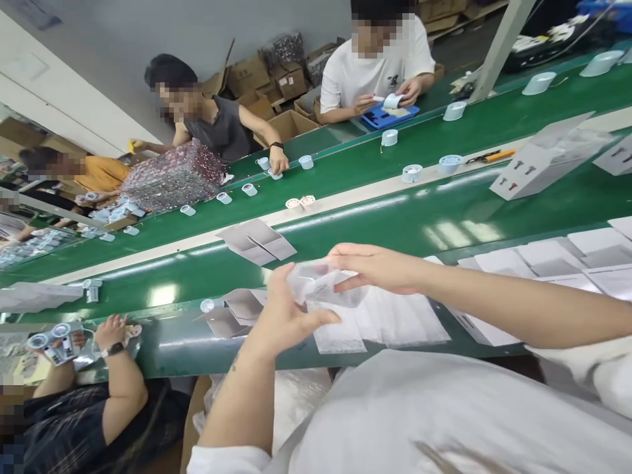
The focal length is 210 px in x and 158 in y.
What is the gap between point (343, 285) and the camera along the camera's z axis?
31.0 cm

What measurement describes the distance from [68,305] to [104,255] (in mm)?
548

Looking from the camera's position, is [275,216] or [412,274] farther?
[275,216]

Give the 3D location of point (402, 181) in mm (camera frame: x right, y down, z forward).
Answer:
(286, -255, 796)

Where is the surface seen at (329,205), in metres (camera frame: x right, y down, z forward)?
(0.042, -0.159, 0.809)

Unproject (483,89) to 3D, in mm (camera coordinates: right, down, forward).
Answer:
(562, -681, 866)

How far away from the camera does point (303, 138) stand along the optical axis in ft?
3.607

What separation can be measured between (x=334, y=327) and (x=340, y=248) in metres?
0.403

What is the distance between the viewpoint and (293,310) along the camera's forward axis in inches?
10.48

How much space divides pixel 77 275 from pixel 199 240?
86.5 cm

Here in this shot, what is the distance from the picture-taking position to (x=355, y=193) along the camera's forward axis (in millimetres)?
795

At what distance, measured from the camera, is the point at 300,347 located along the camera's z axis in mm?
567

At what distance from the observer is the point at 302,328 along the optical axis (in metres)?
0.248

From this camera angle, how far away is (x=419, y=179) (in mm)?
770

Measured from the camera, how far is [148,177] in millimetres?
865

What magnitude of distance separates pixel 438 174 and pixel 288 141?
709 millimetres

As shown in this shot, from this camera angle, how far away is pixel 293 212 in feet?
2.642

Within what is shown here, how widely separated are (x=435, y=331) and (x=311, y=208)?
0.580m

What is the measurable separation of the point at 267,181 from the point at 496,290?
930 mm
